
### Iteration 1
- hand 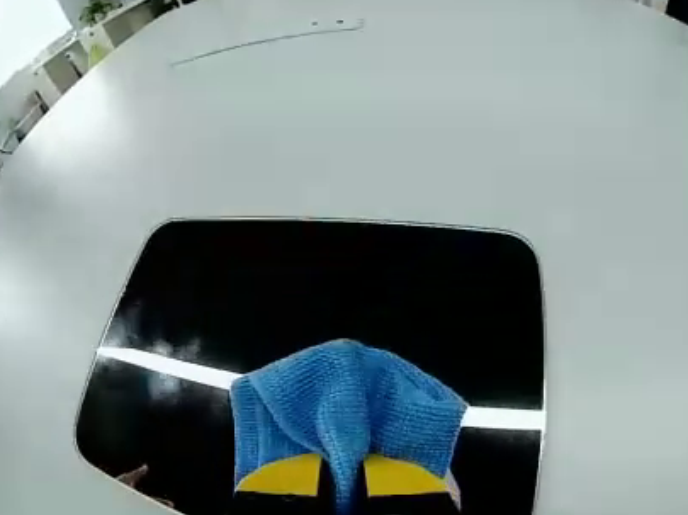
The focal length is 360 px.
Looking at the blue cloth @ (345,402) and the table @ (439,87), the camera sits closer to the blue cloth.

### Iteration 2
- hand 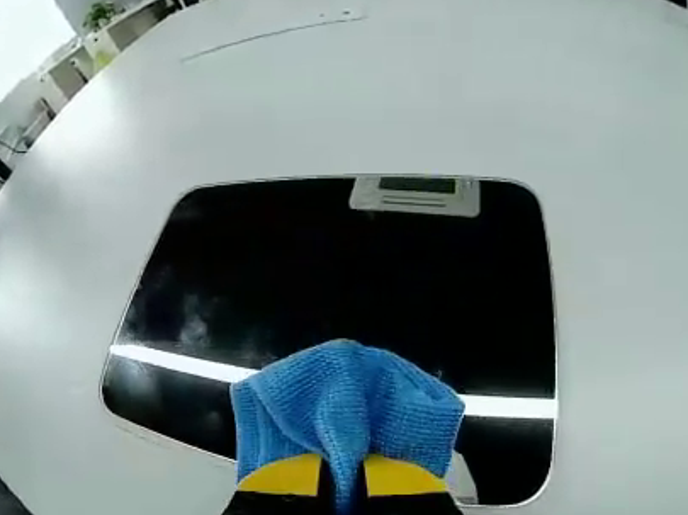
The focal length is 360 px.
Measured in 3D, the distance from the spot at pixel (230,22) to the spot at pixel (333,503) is twenty-eight inches.
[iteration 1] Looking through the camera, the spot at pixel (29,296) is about nine inches away.
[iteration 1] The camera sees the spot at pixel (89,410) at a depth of six inches.

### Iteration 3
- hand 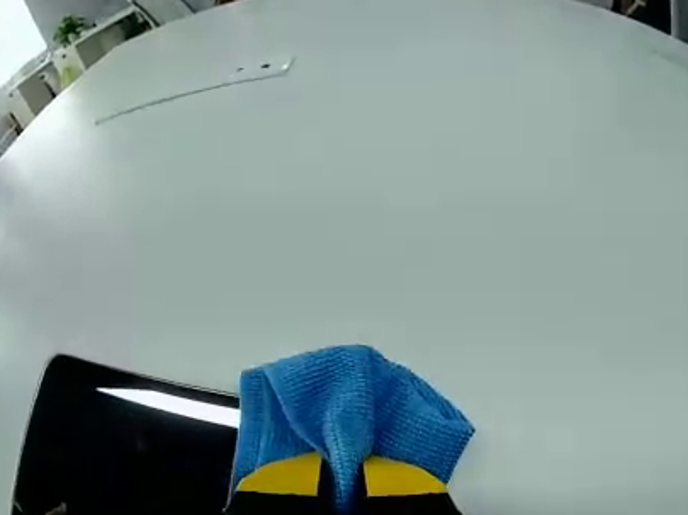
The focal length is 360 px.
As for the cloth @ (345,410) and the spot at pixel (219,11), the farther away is the spot at pixel (219,11).

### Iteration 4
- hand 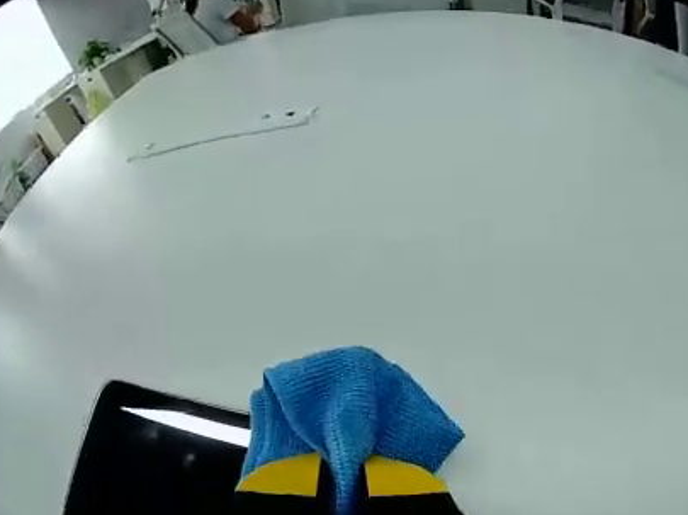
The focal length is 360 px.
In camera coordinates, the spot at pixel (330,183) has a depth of twelve inches.
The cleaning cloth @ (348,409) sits four inches from the camera.

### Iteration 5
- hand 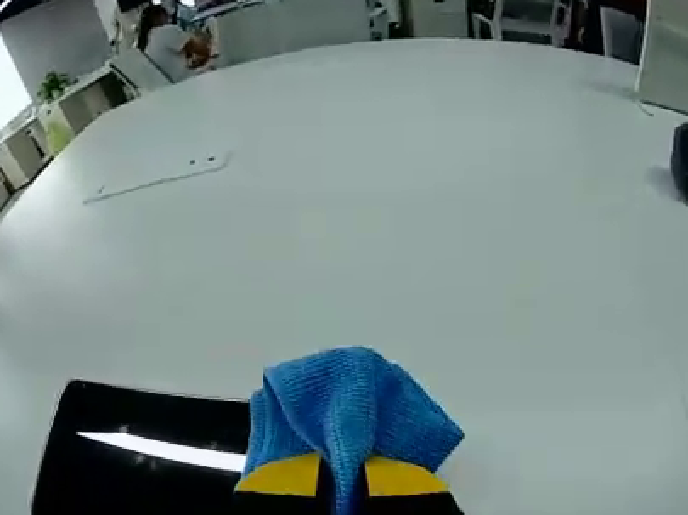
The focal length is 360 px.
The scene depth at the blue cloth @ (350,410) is four inches.
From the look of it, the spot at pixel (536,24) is seventy-one inches from the camera.
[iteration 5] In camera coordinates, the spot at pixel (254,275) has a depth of twelve inches.
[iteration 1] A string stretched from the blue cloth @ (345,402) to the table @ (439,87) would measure ten inches.
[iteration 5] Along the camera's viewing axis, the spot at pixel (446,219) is thirteen inches out.
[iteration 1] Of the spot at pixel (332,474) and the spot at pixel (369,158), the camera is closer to the spot at pixel (332,474).
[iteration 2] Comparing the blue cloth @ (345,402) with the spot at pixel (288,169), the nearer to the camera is the blue cloth @ (345,402).
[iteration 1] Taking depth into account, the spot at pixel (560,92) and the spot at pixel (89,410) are sixteen inches apart.
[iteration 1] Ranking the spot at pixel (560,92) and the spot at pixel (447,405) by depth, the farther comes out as the spot at pixel (560,92).
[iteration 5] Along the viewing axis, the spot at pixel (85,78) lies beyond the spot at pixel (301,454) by one hundred two inches.
